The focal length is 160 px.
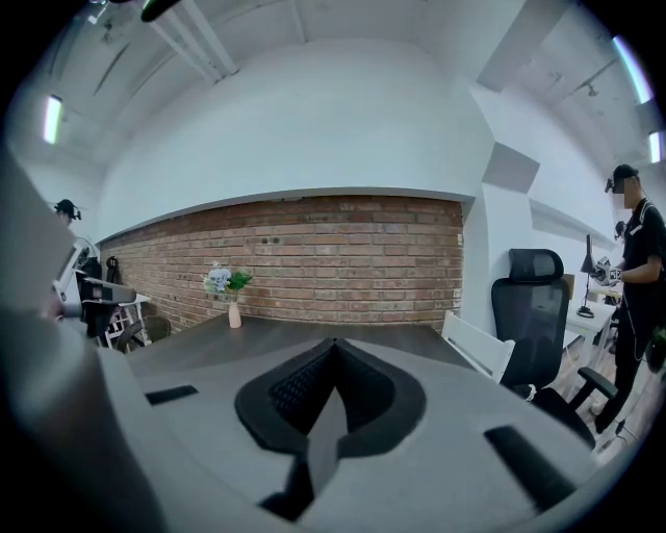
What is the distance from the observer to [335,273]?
80.7cm

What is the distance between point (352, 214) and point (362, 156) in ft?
0.949

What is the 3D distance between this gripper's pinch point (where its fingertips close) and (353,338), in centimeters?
60.3

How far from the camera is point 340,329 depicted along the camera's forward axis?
73.1cm

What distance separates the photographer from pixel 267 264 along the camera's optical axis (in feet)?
2.763

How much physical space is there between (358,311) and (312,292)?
26.3 centimetres

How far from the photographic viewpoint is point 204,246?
2.912ft

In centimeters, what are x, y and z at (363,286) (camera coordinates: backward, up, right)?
(-79.4, -12.7, 15.4)

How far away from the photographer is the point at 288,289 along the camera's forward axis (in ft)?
2.730

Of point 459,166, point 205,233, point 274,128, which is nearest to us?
point 459,166

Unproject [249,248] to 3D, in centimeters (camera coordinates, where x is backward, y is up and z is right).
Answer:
(-85.2, 8.1, -49.5)

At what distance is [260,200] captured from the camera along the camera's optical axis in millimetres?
779

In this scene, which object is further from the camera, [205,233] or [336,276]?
[205,233]

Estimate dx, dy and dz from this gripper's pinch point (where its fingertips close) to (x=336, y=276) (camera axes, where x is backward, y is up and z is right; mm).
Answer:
(-700, -21, 21)

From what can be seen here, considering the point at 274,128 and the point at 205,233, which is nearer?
the point at 274,128

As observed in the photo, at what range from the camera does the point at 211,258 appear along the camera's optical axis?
2.894ft

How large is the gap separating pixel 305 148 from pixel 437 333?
108.5cm

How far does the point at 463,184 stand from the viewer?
23.66 inches

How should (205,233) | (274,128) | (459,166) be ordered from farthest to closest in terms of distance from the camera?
(205,233) > (274,128) > (459,166)

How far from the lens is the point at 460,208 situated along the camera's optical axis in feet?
2.399

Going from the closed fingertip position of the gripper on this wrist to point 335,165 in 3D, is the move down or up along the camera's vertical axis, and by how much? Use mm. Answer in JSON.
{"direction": "up", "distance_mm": 500}

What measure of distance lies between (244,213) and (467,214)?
1282 millimetres

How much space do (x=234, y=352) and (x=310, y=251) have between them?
1.881 feet

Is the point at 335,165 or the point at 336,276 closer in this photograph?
the point at 335,165

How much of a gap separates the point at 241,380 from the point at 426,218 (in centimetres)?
103.4

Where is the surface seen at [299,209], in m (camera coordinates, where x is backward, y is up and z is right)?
(-0.820, 0.285, -0.189)

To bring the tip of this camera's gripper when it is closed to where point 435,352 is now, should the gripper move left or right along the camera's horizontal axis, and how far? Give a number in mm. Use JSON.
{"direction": "right", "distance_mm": 384}
